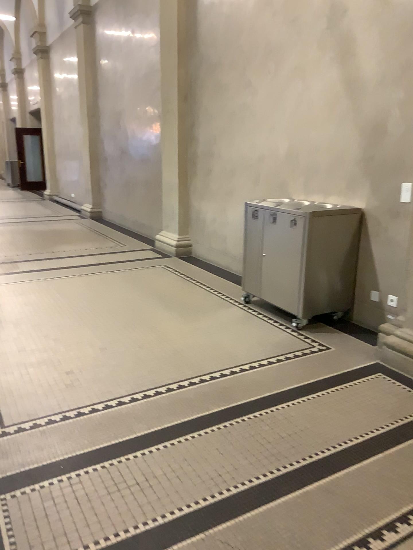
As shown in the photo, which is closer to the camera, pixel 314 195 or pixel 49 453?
pixel 49 453

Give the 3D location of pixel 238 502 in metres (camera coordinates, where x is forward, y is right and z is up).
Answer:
(1.96, 0.14, -1.00)

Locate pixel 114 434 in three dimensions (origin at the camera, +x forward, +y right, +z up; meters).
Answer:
(2.42, -0.48, -0.87)

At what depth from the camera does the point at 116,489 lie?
2014 mm

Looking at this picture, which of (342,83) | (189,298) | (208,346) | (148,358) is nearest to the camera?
(148,358)

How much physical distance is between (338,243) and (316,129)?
1.09 meters

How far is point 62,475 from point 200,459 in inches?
25.3

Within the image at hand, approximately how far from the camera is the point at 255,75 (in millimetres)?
4863

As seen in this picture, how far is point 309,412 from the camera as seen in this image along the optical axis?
265 cm

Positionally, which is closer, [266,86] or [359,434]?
[359,434]

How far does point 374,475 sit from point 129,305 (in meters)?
2.81

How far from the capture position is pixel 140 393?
284 centimetres

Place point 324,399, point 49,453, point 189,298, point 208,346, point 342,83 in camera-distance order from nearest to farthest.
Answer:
point 49,453 < point 324,399 < point 208,346 < point 342,83 < point 189,298

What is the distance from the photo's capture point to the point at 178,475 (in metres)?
2.12

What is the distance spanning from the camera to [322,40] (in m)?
4.05

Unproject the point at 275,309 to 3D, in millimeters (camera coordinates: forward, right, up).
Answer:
(4375, 667, -387)

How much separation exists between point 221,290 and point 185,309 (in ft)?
2.53

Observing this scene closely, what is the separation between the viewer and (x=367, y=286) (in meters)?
3.93

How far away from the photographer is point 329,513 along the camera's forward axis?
1.90 metres

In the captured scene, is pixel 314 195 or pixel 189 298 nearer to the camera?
pixel 314 195

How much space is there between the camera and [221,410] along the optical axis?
2662 mm

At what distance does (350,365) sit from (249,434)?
116 centimetres

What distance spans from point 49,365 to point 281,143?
3.06 m
